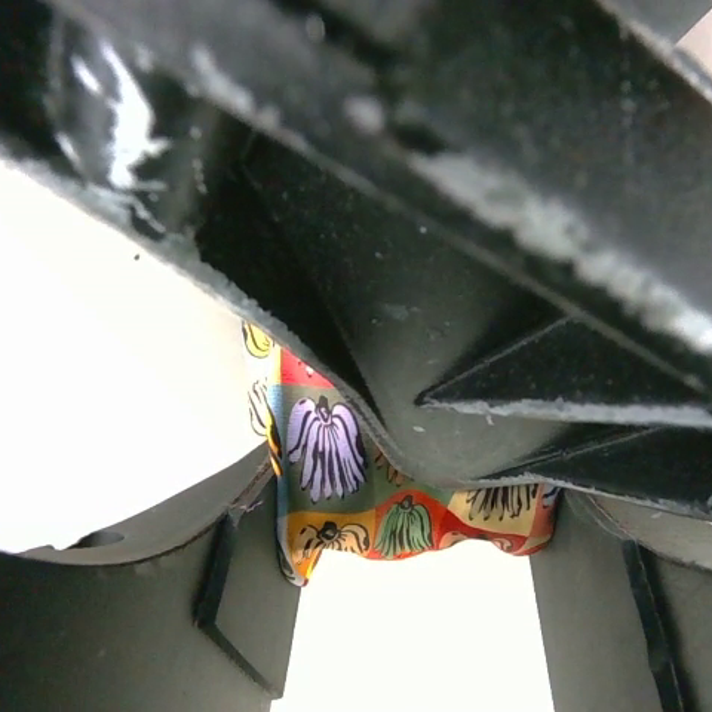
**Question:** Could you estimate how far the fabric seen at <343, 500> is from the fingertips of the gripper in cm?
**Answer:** About 4.5 centimeters from the fabric seen at <343, 500>.

